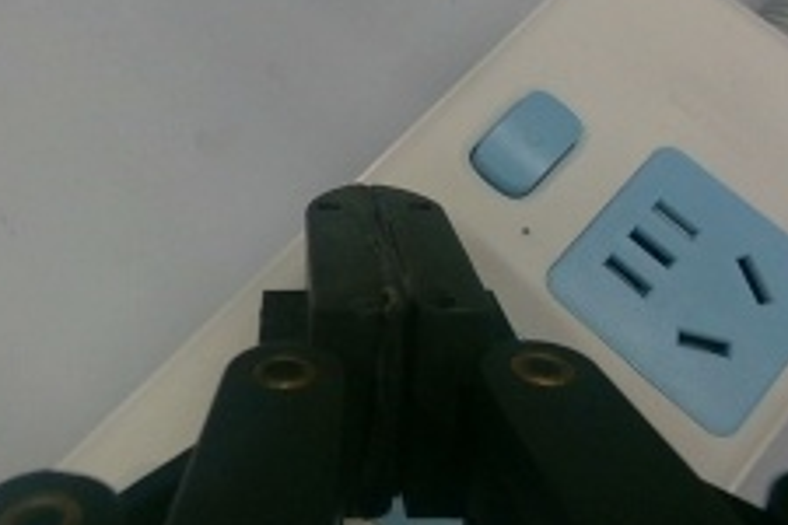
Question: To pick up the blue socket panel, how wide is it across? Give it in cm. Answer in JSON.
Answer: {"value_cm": 3.4}

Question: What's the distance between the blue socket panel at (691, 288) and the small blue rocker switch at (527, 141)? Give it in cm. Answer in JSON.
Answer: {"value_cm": 3.3}

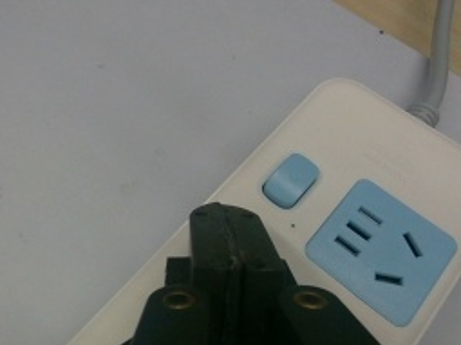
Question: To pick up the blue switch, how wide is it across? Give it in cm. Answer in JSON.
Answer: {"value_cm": 1.1}

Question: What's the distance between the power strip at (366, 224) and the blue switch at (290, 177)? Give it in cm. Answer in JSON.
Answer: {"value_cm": 2.6}

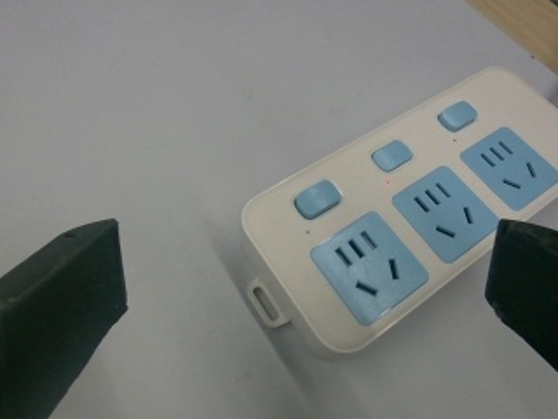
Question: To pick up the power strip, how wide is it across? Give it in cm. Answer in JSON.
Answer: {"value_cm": 6.8}

